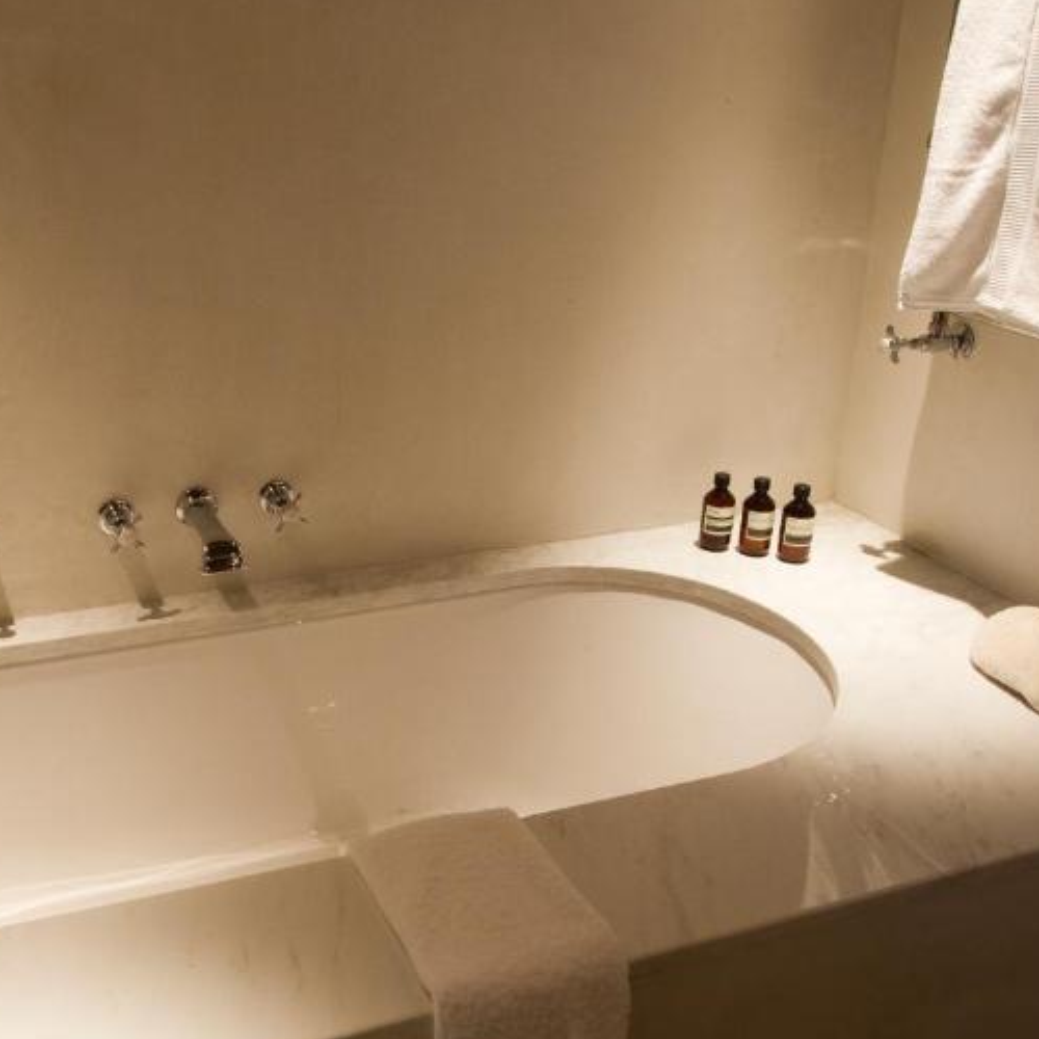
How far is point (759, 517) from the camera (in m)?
2.07
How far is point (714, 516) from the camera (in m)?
2.08
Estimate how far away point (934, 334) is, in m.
1.85
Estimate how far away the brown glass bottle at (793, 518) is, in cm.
203.5
